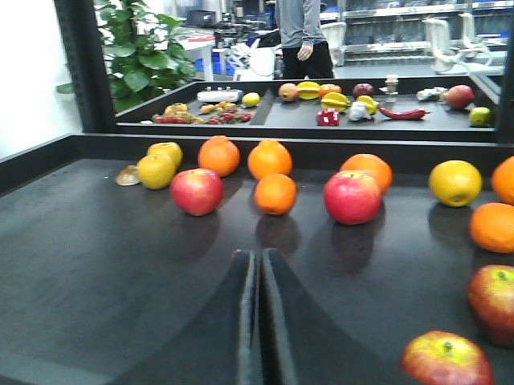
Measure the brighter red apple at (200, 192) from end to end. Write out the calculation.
Physical size ≈ 9.8 cm
Endpoints: (170, 192), (222, 192)
Apparent size = 222 − 170 = 52 px
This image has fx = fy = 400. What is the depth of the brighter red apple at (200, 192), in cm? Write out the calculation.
Depth = focal length × physical size / apparent size = 400 × 9.8 / 52 = 75.4 cm
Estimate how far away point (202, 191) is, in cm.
73.2
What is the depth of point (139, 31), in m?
2.64
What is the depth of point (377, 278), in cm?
55.5
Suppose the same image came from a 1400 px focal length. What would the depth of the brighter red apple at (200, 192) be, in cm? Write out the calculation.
Depth = focal length × physical size / apparent size = 1400 × 9.8 / 52 = 263.8 cm
